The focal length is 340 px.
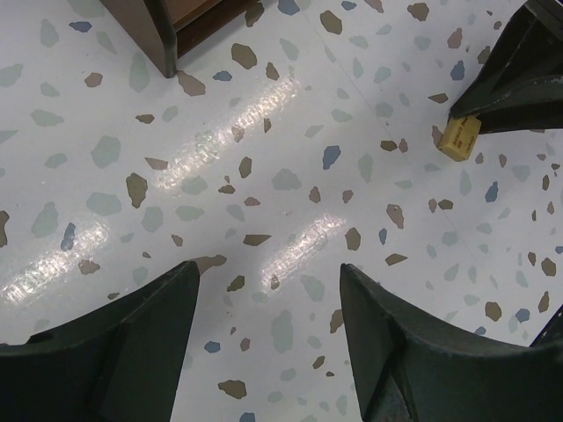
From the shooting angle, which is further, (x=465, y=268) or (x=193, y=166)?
(x=465, y=268)

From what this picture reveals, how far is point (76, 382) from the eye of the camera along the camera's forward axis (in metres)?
0.060

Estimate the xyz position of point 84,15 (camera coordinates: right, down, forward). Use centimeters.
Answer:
(-11.9, -11.7, 19.9)

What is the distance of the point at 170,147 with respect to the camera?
21.1 cm

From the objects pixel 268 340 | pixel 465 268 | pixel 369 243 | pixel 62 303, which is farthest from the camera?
pixel 465 268

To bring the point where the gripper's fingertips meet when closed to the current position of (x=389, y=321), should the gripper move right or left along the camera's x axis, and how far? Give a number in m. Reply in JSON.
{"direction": "right", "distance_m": 0.034}

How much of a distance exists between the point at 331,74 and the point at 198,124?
0.101 m

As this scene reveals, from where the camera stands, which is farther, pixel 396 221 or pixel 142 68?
pixel 396 221

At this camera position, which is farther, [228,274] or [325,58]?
[325,58]

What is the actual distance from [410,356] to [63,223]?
19.8 cm

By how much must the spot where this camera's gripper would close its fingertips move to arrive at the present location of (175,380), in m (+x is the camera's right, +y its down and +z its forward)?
(-0.030, 0.033, -0.031)

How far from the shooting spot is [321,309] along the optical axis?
0.237m

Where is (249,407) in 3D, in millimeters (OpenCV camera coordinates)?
(-25, 126, 221)

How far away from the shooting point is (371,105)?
252 millimetres

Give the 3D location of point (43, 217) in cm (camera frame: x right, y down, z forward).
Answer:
(-13.7, 0.2, 19.1)

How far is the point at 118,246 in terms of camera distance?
0.662 ft

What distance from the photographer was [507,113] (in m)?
0.245

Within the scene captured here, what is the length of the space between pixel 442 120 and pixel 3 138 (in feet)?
0.958

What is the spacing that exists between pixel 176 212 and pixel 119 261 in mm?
44

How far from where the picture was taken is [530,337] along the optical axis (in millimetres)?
289

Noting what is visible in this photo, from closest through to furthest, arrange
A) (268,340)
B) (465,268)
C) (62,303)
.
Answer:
1. (62,303)
2. (268,340)
3. (465,268)

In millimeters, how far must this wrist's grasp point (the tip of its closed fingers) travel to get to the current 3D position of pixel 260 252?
78

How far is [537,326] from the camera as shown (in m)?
0.291

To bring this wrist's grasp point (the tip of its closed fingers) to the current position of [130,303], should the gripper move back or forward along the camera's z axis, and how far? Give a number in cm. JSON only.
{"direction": "back", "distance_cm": 5.3}

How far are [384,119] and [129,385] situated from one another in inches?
9.20

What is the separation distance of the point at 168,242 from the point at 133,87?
9.6 centimetres

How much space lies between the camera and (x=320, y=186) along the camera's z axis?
239 millimetres
